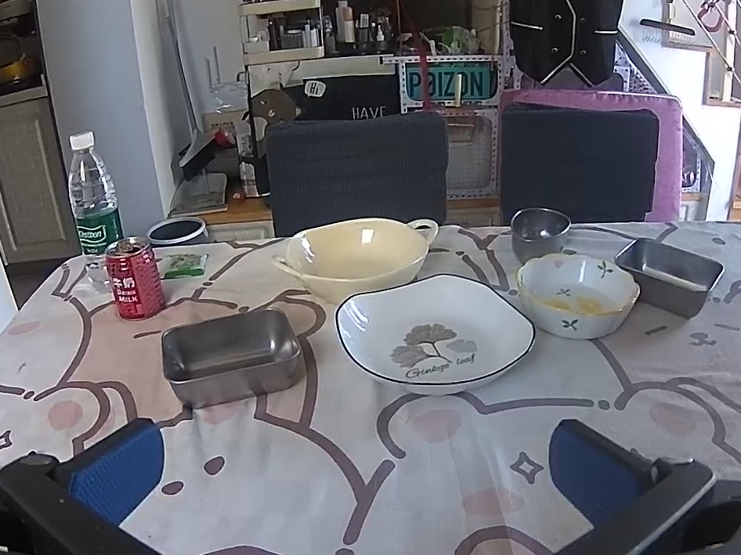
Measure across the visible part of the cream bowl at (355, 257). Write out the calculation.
True size ≈ 19.0 cm
Edges: (294, 274), (434, 237)
Apparent size = √((434 - 294)² + (274 - 237)²) = 145 px
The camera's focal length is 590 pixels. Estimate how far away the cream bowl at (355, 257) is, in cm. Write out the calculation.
Distance = focal length · true size / apparent size = 590 · 19.0 / 145 = 77.3 cm
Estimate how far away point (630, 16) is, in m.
2.02
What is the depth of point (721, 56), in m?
2.10
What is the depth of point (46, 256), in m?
2.60
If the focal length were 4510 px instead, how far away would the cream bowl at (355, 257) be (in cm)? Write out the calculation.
Distance = focal length · true size / apparent size = 4510 · 19.0 / 145 = 591.0 cm
